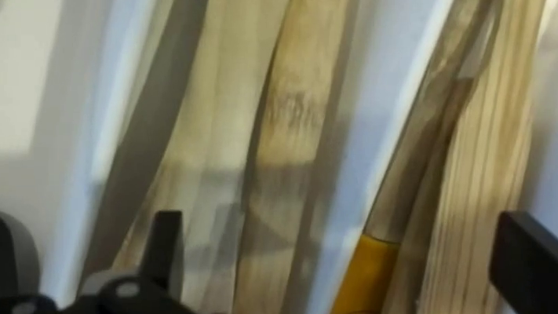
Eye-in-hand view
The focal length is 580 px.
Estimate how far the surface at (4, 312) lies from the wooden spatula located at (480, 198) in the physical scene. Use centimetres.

18.6 centimetres.

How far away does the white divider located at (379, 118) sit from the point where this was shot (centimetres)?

20.5 centimetres.

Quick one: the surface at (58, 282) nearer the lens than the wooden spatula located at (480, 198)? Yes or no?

Yes.

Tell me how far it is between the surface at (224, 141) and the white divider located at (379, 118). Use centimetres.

5.5 centimetres.

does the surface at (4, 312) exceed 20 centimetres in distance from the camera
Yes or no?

No.

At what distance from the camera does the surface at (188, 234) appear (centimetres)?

19.7 centimetres.

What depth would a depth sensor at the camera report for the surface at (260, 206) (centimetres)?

20.5 centimetres.

